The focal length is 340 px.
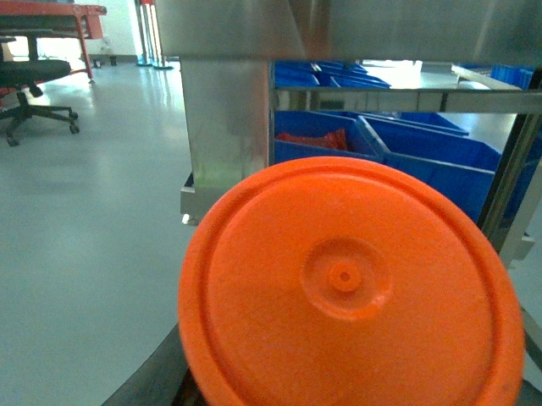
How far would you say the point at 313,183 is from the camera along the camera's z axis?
0.211 ft

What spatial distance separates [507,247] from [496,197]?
0.122 meters

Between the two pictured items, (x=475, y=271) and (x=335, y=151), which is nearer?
(x=475, y=271)

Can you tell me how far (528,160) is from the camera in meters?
0.750

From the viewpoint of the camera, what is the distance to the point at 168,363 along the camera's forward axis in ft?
0.224

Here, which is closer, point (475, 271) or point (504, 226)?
point (475, 271)

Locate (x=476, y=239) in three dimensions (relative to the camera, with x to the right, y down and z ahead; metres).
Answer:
(0.037, 0.005, 0.063)

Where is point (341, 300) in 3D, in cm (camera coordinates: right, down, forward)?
(1.3, 1.7, 6.6)

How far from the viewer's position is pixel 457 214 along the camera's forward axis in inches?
2.55

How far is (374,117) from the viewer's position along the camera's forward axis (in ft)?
3.904

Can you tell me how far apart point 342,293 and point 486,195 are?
93.0cm

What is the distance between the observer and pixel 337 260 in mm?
65

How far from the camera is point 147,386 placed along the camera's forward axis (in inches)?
2.51

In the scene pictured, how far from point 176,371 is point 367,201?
50 millimetres

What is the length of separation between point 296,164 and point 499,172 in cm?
90.2

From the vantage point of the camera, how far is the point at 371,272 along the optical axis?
2.57 inches

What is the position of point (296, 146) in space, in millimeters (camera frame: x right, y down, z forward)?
(50, -159, 850)

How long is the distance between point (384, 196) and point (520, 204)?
0.864m

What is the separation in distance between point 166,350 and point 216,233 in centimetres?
2.9

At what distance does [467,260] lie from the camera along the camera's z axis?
63mm
